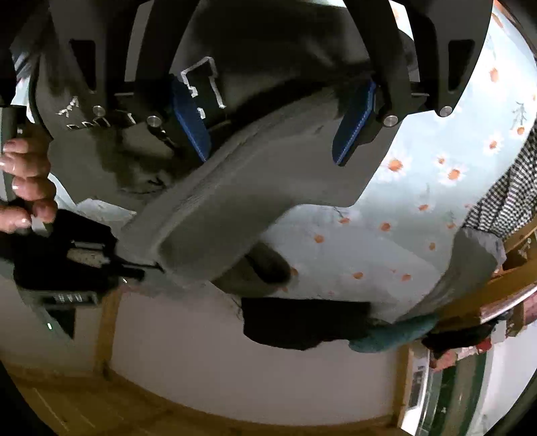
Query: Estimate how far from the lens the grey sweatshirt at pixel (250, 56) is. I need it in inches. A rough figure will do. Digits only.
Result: 6
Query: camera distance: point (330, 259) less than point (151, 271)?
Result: no
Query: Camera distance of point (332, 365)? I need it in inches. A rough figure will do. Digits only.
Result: 34
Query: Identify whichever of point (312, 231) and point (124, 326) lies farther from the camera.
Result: point (124, 326)
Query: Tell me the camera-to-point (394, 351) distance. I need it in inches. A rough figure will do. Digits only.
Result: 34
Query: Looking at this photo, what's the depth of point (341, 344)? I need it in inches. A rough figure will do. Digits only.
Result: 37
